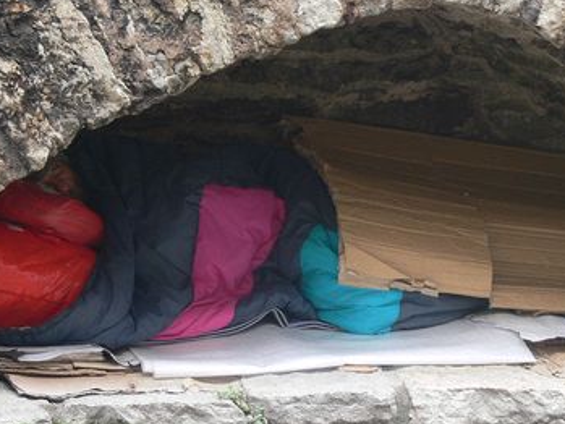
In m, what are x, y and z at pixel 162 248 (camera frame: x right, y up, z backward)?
(-0.37, -0.11, -4.76)

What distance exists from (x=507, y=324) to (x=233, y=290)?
871mm

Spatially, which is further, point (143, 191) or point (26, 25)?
point (143, 191)

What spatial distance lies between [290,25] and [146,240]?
1.19 m

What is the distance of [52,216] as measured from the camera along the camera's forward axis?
4627mm

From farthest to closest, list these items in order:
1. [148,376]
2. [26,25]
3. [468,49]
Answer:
[468,49], [148,376], [26,25]

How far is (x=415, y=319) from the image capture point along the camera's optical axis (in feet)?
15.6

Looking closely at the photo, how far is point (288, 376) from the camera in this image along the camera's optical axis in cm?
434

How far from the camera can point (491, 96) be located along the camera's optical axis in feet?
18.0

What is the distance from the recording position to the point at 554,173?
539 cm

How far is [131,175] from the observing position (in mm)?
4973

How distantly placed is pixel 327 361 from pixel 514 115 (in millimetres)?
1514

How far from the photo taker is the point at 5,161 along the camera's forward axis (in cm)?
376

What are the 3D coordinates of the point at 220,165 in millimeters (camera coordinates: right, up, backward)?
(-199, 151, -4969)

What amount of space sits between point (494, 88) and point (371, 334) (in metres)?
1.20

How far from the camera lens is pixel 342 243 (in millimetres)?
4752

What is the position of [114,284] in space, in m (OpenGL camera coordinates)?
(-0.51, -0.22, -4.64)

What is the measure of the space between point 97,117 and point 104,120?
0.06 ft

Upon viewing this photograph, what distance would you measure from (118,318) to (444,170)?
132cm

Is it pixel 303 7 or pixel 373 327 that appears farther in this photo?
pixel 373 327

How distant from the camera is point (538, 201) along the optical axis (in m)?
5.22

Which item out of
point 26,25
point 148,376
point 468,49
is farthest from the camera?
point 468,49

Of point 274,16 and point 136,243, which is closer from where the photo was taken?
point 274,16
